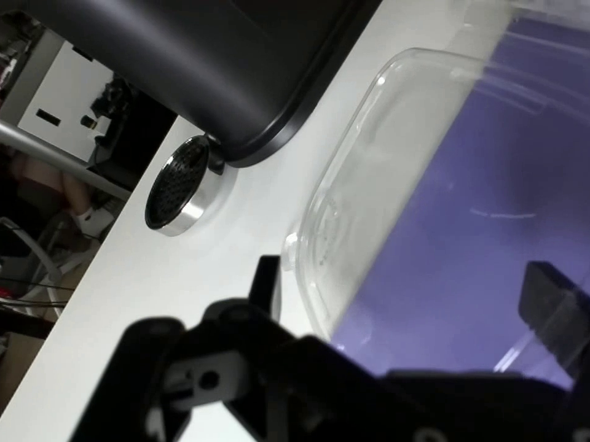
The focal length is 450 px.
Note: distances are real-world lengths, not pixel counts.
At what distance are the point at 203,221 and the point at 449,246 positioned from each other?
0.246 m

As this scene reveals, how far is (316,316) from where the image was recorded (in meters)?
0.258

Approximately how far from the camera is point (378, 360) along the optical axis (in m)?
0.215

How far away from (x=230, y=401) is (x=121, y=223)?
1.579ft

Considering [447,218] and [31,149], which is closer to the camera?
[447,218]

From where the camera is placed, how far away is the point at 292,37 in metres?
0.342

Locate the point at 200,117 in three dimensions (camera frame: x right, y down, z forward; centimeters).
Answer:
(-7.4, -8.2, 36.1)

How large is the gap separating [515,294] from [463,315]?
2.4 cm

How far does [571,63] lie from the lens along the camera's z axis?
20.5 centimetres

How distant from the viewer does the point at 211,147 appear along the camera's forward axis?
0.387 m

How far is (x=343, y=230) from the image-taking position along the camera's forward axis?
272mm

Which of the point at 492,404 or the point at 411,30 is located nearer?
the point at 492,404

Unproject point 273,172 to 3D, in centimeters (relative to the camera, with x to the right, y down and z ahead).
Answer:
(-1.7, -3.8, 35.6)

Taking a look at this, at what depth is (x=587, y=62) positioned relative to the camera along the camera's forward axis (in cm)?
19.9

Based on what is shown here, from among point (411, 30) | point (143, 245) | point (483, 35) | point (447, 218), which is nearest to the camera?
point (447, 218)

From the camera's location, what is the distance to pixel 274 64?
1.125 feet

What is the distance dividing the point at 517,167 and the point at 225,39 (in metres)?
0.218

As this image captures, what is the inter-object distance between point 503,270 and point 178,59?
0.253 metres

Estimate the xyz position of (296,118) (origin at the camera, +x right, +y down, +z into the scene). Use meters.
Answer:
(0.001, -0.080, 0.351)

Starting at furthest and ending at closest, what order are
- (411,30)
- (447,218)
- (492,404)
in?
(411,30) > (447,218) > (492,404)

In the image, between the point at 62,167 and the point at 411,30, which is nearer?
the point at 411,30

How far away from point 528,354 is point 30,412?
53.3 cm

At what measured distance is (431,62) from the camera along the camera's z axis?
0.902 feet
